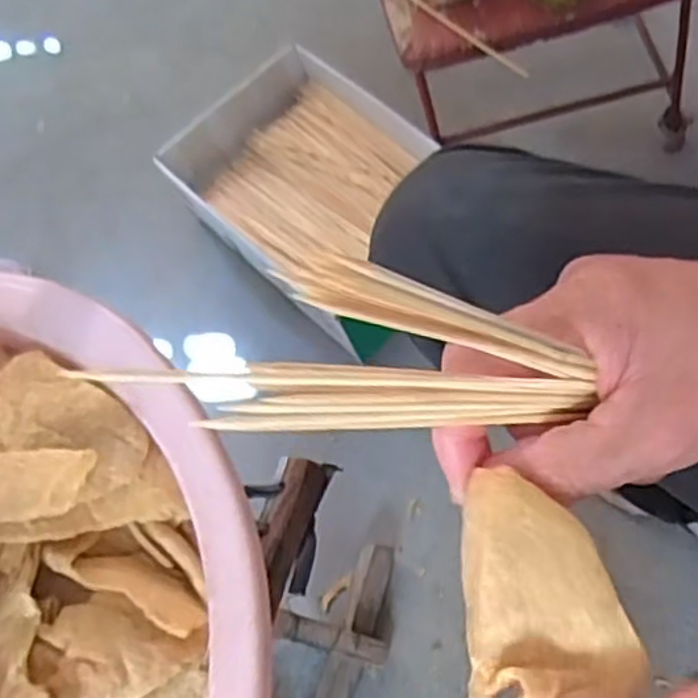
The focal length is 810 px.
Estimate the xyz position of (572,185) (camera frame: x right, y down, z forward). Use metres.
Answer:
(0.115, -0.085, 0.401)

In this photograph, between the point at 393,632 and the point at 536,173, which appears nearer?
the point at 536,173

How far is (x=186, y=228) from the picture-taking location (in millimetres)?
933

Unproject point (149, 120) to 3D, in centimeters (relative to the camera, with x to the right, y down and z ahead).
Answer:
(-22.8, -27.2, 99.7)

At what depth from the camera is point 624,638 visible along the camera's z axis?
8.36 inches

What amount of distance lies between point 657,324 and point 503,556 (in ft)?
0.260

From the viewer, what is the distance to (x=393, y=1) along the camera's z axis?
0.705m

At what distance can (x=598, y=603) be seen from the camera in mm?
215

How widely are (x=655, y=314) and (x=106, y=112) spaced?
0.890 meters

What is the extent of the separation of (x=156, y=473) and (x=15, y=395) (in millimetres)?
67

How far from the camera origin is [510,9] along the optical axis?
0.679 metres

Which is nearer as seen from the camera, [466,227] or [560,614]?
[560,614]

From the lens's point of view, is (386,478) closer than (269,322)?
Yes

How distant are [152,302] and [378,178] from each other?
28.0 centimetres

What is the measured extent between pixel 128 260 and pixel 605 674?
2.678 ft

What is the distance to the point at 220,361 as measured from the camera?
0.875 m

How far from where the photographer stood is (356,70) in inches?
38.41

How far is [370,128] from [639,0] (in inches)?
12.07

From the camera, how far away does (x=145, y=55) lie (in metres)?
1.020

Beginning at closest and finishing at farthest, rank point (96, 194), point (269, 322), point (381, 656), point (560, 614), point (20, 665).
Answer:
point (560, 614) → point (20, 665) → point (381, 656) → point (269, 322) → point (96, 194)

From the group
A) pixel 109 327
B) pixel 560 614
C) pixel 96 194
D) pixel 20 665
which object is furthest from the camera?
pixel 96 194

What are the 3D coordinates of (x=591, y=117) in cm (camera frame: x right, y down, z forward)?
(28.6, -27.3, 90.6)

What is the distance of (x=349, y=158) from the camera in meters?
0.855
